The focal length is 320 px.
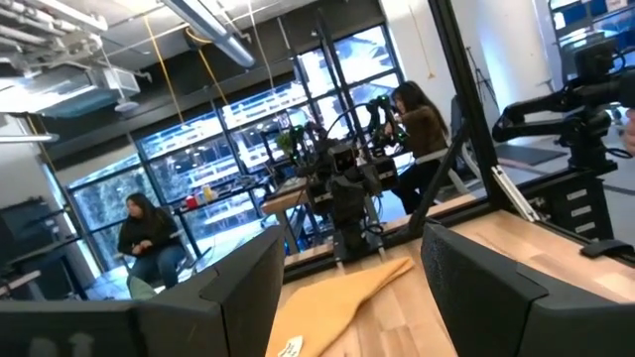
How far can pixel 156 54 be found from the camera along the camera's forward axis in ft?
13.14

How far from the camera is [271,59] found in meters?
4.19

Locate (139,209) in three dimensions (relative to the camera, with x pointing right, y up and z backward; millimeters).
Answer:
(-1732, -264, -3051)

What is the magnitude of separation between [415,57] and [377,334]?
4.03 metres

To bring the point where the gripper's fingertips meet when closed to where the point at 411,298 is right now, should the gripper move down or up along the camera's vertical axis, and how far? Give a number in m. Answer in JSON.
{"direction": "down", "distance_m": 0.185}

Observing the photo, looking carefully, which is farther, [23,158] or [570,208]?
[23,158]

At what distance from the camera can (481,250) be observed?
0.08m

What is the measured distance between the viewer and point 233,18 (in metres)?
3.72

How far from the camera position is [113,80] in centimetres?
374.0

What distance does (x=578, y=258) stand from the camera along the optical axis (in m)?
0.50

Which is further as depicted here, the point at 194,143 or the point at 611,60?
the point at 194,143

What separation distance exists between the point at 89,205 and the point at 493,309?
213.50 inches

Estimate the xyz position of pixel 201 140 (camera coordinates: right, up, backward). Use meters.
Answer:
(-1.611, 0.566, -4.347)

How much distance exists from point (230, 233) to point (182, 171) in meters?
1.10

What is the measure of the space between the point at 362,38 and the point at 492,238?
156.93 inches

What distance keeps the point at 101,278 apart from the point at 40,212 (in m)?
1.09

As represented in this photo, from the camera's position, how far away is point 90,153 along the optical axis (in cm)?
438.5

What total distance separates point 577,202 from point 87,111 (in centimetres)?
522.8

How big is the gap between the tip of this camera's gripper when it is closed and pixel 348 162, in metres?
0.55

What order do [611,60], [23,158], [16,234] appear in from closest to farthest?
[611,60] → [16,234] → [23,158]

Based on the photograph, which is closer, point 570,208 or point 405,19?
point 570,208

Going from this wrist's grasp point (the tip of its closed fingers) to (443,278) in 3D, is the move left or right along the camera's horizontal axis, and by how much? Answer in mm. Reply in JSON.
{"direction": "right", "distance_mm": 24}

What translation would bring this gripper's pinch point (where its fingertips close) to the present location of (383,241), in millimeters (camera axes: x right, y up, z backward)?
(144, -127, -683)

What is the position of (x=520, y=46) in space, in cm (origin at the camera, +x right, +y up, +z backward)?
(235.9, 160.8, -376.0)

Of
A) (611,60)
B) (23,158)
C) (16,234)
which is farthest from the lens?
(23,158)

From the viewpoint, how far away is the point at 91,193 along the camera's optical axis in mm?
4404

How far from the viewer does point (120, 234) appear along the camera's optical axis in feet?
10.11
